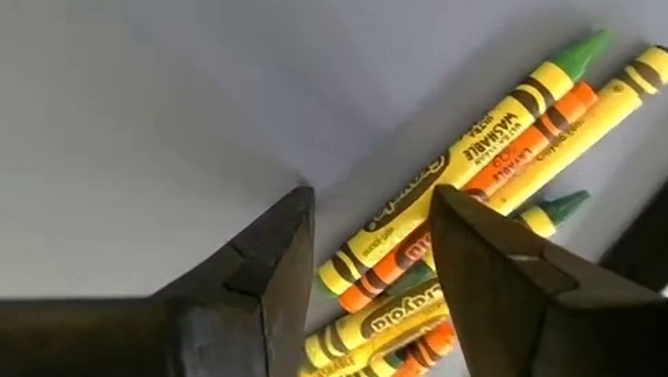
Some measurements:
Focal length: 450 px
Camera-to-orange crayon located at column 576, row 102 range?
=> Approximately 10.0 centimeters.
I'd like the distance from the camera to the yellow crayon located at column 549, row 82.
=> Approximately 9.8 centimeters.
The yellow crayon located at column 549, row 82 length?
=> Approximately 8.8 centimeters.
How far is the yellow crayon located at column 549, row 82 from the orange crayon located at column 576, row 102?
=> Approximately 0.9 centimeters.
